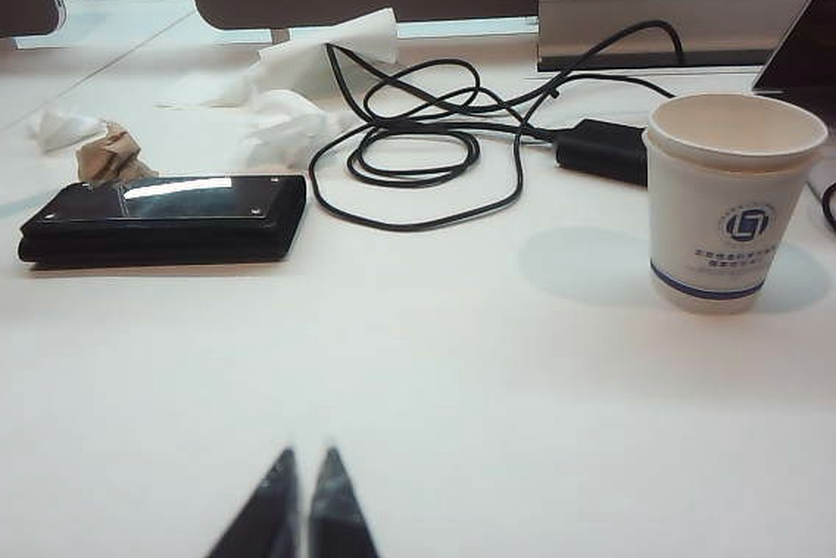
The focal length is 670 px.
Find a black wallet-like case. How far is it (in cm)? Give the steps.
Pixel: (165, 217)
Edges: (21, 226), (302, 216)
Size in pixels = sqrt((302 - 21)^2 + (226 - 216)^2) = 281 px
Actual size: about 18.2 cm
Distance = focal length * actual size / size in pixels = 670 * 18.2 / 281 = 43.4 cm
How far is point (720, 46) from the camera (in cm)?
69.7
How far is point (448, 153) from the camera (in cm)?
53.4
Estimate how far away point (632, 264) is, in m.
0.39
